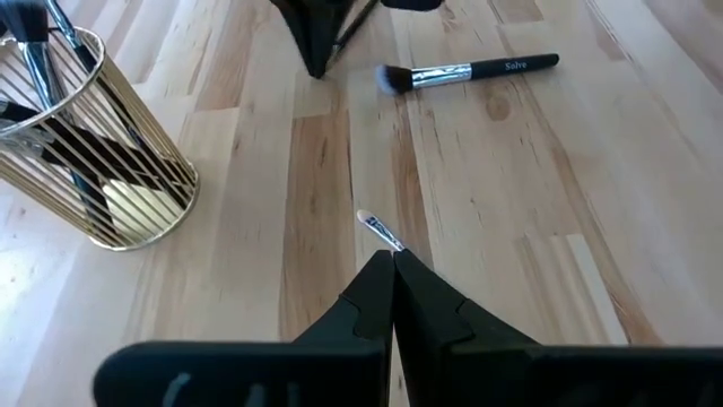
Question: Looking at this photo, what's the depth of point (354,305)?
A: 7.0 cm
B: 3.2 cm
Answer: A

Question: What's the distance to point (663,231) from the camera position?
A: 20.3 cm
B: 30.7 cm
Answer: A

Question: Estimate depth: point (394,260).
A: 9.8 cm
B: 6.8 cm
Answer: A

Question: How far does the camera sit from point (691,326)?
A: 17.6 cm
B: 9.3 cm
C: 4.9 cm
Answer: A

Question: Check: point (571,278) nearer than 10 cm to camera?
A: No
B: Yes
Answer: A

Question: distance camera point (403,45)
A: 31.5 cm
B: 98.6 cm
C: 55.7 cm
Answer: A

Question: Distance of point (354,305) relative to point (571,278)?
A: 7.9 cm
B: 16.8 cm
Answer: B

